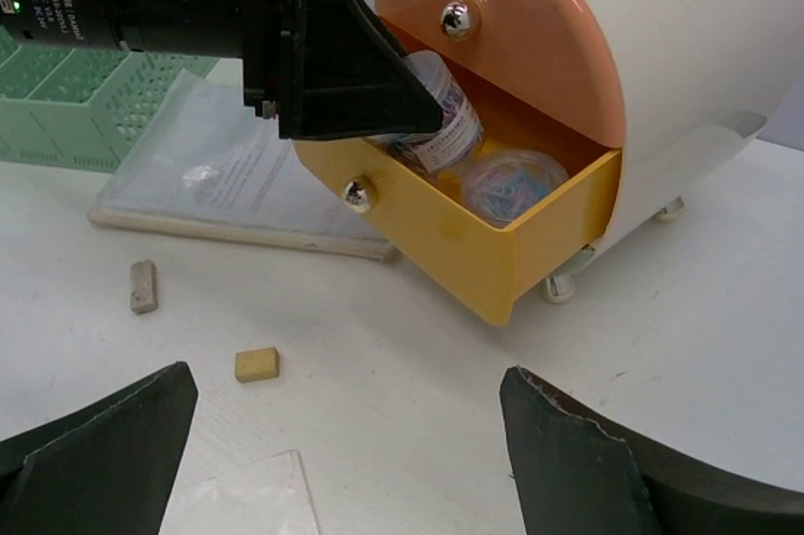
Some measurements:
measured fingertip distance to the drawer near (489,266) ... 17 cm
